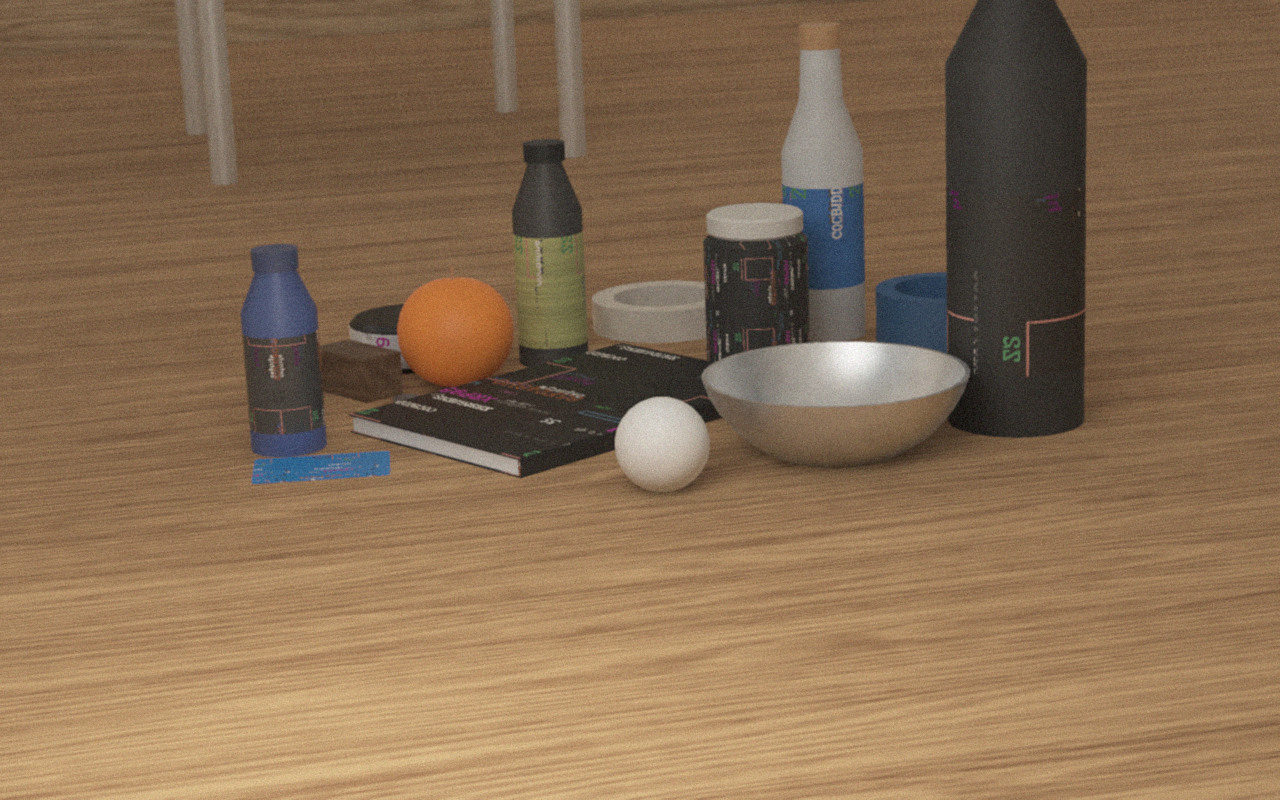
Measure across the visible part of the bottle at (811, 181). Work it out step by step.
True size ≈ 5.9 cm
Edges: (782, 182), (863, 181)
Size in pixels = √((863 - 782)² + (182 - 181)²) = 81 px
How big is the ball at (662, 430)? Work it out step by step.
True size ≈ 5.6 cm
Edges: (662, 397), (662, 491)
Size in pixels = 491 - 397 = 94 px
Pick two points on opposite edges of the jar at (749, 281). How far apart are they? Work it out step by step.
True size ≈ 7.2 cm
Edges: (705, 283), (808, 280)
Size in pixels = √((808 - 705)² + (283 - 280)²) = 103 px
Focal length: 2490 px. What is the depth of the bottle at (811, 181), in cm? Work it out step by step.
Distance = focal length · true size / size in pixels = 2490 · 5.9 / 81 = 181.4 cm
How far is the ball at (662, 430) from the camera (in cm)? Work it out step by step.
Distance = focal length · true size / size in pixels = 2490 · 5.6 / 94 = 148.3 cm
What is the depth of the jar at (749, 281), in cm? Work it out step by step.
Distance = focal length · true size / size in pixels = 2490 · 7.2 / 103 = 174.1 cm
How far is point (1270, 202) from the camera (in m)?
2.309
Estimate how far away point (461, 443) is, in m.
1.567
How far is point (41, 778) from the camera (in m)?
1.106
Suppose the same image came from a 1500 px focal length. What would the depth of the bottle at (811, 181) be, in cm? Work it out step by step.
Distance = focal length · true size / size in pixels = 1500 · 5.9 / 81 = 109.3 cm
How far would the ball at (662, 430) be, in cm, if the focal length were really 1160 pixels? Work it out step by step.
Distance = focal length · true size / size in pixels = 1160 · 5.6 / 94 = 69.1 cm
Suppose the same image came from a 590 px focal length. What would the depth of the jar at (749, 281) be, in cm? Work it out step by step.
Distance = focal length · true size / size in pixels = 590 · 7.2 / 103 = 41.2 cm
